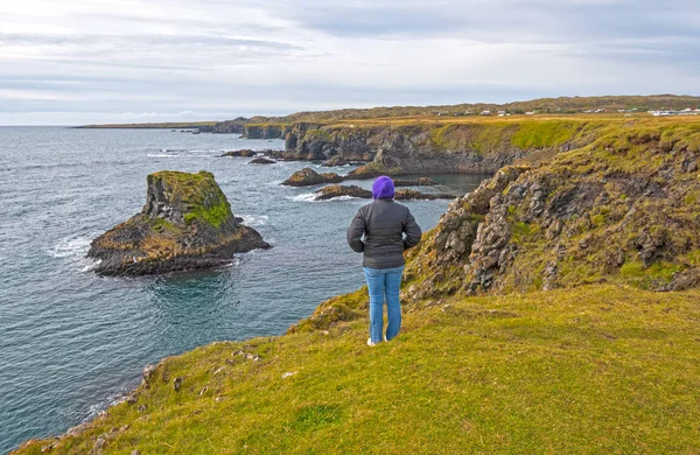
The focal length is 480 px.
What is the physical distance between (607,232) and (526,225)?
617cm

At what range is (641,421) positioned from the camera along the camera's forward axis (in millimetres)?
11156

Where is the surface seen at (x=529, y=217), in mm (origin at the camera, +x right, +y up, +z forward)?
(13441, 744, 36000)

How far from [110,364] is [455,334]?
32.3 meters

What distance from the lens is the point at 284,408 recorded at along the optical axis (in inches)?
515

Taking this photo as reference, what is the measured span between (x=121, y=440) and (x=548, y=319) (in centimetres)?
1591

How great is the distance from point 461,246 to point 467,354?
23.3m

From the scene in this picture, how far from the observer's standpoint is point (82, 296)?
52.5m

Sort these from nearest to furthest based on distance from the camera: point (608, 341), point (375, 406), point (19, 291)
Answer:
point (375, 406) < point (608, 341) < point (19, 291)

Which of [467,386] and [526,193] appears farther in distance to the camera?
[526,193]

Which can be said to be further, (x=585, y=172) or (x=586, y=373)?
(x=585, y=172)

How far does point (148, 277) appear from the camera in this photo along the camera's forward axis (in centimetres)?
5997

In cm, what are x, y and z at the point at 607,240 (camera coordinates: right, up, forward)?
(1597, -83, 2978)

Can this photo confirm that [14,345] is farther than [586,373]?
Yes

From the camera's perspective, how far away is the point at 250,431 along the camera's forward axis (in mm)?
12414

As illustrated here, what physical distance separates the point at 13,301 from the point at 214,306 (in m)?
21.5

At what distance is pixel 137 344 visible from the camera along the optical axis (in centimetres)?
4172

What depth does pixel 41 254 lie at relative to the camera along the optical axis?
67.1 meters

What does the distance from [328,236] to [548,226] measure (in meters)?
45.7

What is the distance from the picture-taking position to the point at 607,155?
39.8 metres

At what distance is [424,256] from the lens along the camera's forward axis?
39.8m

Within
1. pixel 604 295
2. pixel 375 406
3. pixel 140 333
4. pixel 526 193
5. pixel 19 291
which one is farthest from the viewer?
pixel 19 291

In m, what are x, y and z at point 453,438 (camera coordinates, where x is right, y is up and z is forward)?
(2.31, -4.71, 10.73)
